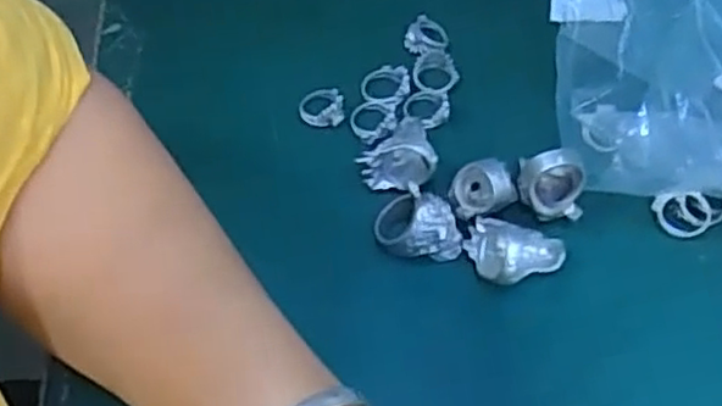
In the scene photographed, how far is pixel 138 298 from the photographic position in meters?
0.248

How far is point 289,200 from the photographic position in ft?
1.172

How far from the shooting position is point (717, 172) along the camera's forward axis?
32.9 cm

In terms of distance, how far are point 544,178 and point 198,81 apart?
0.178 metres

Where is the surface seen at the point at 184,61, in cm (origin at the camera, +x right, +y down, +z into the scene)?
(-9.1, -7.3, 41.1)

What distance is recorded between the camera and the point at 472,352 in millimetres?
321

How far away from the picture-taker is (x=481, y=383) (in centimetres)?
31.4

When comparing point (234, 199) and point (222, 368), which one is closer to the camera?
point (222, 368)

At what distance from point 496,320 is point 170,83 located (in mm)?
201

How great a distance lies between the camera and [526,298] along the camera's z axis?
335 millimetres

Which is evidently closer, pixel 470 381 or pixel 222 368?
pixel 222 368

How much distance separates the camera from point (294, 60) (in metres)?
0.405

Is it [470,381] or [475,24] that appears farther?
[475,24]

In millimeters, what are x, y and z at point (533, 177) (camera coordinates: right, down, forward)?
(73, -11, 341)

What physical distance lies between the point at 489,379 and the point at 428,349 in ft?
0.087

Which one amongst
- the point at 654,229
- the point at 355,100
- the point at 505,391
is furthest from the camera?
the point at 355,100

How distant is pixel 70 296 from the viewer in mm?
262

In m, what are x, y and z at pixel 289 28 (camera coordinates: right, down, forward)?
(-0.037, -0.092, 0.420)

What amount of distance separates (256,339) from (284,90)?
17.4cm

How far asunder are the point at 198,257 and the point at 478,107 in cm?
18.0

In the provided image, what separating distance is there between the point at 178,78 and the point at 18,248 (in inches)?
6.34

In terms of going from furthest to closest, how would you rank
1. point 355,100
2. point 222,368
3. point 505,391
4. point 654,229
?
point 355,100 > point 654,229 > point 505,391 > point 222,368

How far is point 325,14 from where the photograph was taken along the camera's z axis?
430mm
